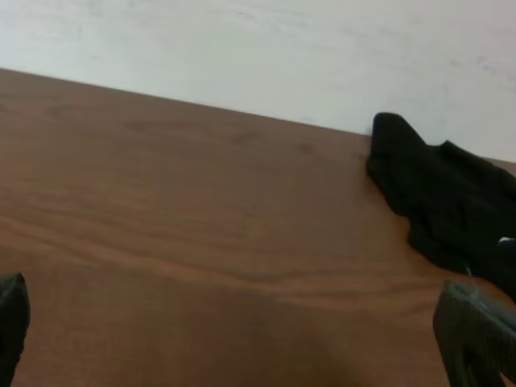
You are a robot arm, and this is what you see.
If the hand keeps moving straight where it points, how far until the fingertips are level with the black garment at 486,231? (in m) About 0.265 metres
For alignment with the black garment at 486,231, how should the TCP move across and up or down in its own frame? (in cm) Right: 24.6 centimetres; down: 16.0 centimetres
